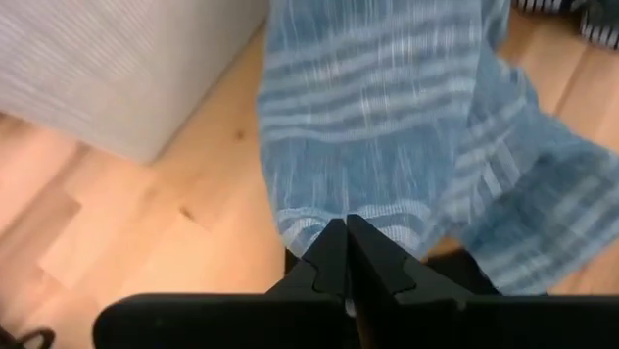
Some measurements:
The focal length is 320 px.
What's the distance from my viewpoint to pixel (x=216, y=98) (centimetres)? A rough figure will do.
34
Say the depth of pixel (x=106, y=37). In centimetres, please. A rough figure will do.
20
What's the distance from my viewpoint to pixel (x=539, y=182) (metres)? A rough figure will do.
0.24
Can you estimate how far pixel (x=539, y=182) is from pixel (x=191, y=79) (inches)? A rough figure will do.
12
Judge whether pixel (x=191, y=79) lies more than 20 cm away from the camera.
yes
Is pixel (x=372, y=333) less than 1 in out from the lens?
no
